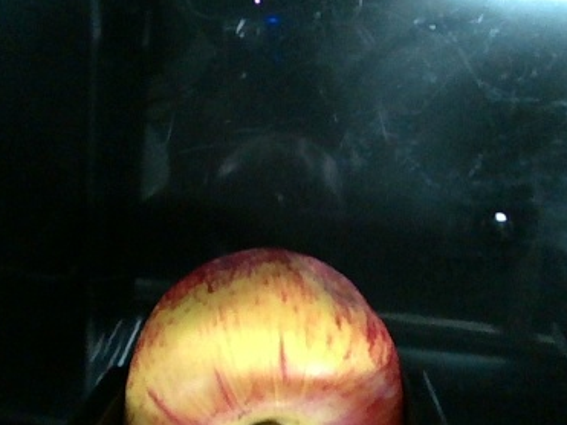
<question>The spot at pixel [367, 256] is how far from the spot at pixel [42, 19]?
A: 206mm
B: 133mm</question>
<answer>B: 133mm</answer>
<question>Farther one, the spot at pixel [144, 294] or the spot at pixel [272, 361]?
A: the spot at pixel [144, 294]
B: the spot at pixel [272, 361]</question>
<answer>A: the spot at pixel [144, 294]</answer>
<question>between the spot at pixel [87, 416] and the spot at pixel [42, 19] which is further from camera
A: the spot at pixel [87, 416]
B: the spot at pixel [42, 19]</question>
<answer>B: the spot at pixel [42, 19]</answer>
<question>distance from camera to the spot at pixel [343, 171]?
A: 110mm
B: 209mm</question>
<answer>B: 209mm</answer>
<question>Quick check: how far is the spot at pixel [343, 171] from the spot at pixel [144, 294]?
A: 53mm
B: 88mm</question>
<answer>B: 88mm</answer>
